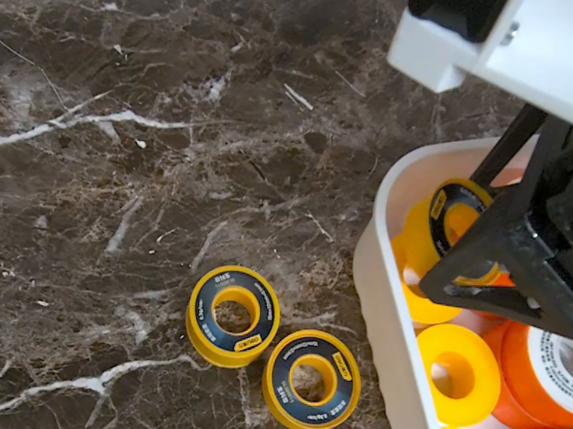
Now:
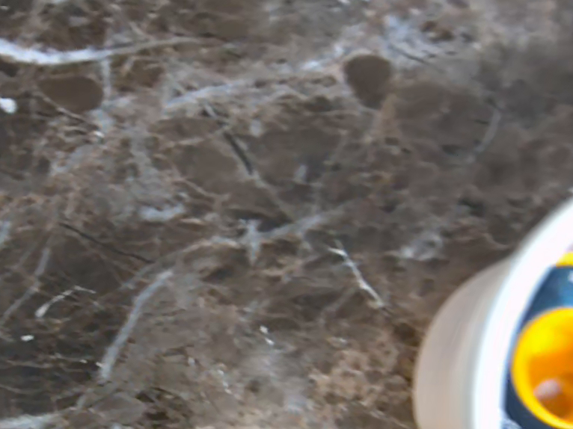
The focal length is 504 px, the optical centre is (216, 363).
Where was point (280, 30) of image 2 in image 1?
[273, 119]
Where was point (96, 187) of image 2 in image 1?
[187, 182]
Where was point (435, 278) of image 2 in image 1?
[357, 228]
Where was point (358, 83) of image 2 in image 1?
[311, 143]
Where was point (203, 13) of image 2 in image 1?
[236, 110]
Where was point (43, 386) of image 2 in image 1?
[160, 275]
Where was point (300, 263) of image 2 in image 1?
[291, 220]
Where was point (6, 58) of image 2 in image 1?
[141, 124]
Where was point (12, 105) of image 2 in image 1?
[144, 144]
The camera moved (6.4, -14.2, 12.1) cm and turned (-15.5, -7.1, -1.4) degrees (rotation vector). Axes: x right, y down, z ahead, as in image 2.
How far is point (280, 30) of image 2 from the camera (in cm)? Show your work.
Match in image 1: (273, 119)
Lens distortion: small, but non-square pixels can throw off triangulation
Depth ≈ 16.9 cm
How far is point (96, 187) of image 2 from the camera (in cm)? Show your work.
Match in image 1: (187, 182)
Lens distortion: small, but non-square pixels can throw off triangulation
Depth ≈ 16.9 cm
